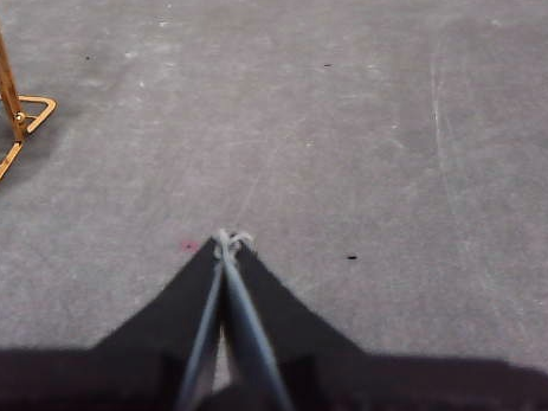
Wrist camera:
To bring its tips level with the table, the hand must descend 11.5 centimeters.
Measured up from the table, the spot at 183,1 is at 0.0 centimeters.
